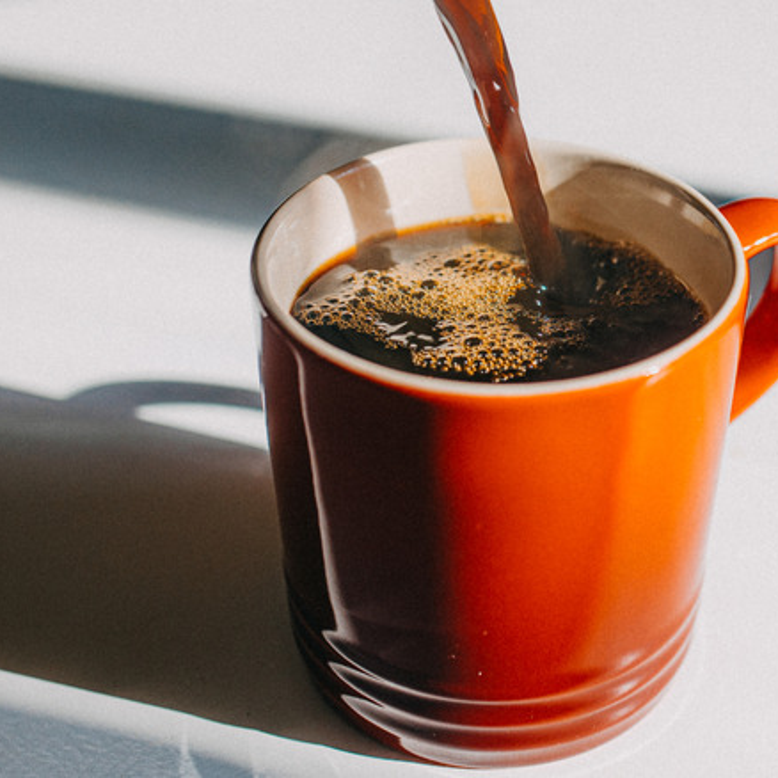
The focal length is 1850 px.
### Determine the physical width of the orange mug @ (x=514, y=482).
Options: 6 centimetres | 8 centimetres
8 centimetres

### Roughly how long would you say the dark coffee liquid @ (x=496, y=306) is?
Options: 5 centimetres | 8 centimetres
8 centimetres

### In this image, which is closer: the orange mug @ (x=514, y=482) or the dark coffee liquid @ (x=496, y=306)?
Options: the orange mug | the dark coffee liquid
the orange mug

### So how long's the white interior rim of mug @ (x=487, y=388)?
Options: 8 centimetres | 16 centimetres
8 centimetres

